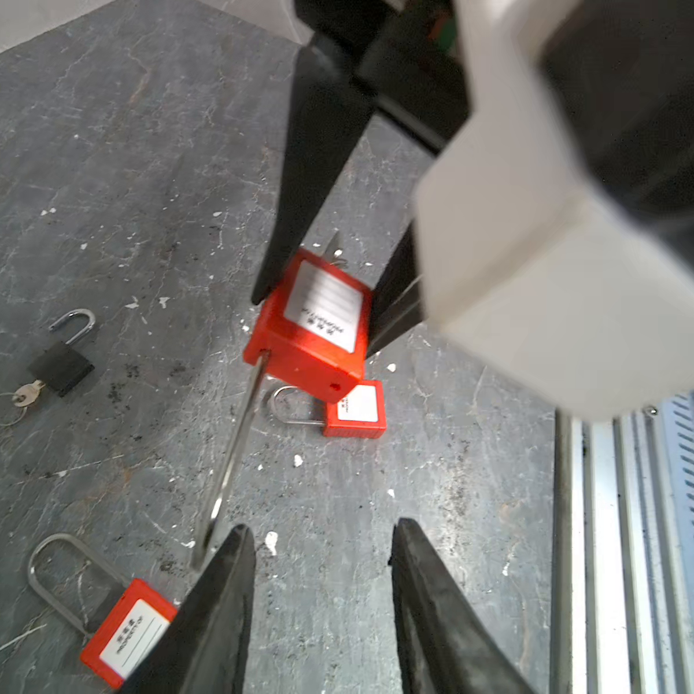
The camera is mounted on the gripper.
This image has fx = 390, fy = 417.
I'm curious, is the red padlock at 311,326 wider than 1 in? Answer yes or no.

yes

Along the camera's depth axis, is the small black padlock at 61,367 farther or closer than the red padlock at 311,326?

farther

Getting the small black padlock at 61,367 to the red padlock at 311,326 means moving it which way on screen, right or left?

right

